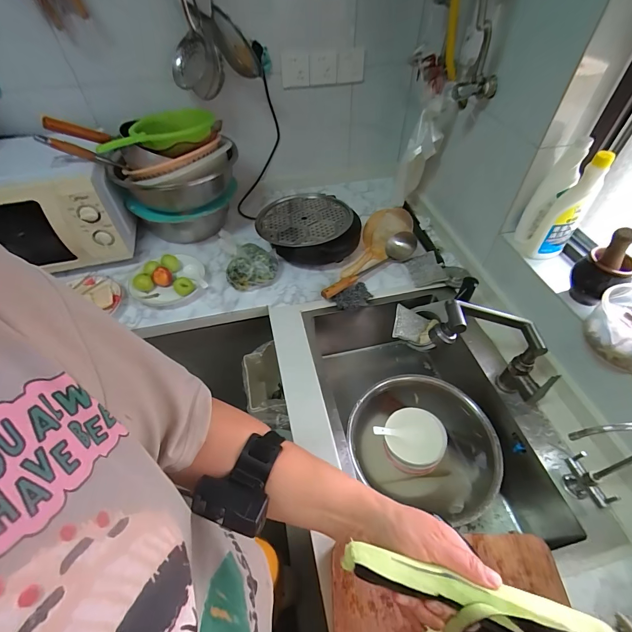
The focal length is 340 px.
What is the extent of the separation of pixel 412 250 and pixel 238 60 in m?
0.705

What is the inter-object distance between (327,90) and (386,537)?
1.153m

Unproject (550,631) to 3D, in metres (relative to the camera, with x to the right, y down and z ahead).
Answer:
(0.189, 0.253, 0.263)

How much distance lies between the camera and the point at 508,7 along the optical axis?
0.690 meters

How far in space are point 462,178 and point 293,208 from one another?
0.518 meters

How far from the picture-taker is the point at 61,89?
978 millimetres

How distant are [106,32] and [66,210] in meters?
0.541

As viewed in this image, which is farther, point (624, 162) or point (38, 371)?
point (624, 162)

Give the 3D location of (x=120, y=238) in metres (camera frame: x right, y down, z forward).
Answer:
(-0.538, -0.215, 0.945)

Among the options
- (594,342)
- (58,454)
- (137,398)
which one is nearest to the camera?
(58,454)

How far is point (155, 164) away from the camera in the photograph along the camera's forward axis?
0.844 meters

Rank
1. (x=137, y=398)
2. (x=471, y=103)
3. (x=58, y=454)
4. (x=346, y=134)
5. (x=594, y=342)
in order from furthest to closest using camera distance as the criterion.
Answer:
(x=346, y=134)
(x=471, y=103)
(x=594, y=342)
(x=137, y=398)
(x=58, y=454)

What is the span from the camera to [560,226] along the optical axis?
2.287 feet

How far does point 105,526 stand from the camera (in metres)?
0.187

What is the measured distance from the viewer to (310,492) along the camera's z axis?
0.337 metres

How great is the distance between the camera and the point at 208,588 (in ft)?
1.049

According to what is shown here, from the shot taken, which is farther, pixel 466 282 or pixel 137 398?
pixel 466 282

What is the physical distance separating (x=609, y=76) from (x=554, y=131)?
0.108m

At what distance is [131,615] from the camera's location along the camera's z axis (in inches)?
7.11

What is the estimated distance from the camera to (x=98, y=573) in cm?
17.5

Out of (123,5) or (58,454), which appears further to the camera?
(123,5)

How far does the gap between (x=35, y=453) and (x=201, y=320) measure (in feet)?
2.482

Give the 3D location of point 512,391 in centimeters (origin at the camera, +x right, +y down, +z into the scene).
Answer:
(43.2, 16.6, 72.8)
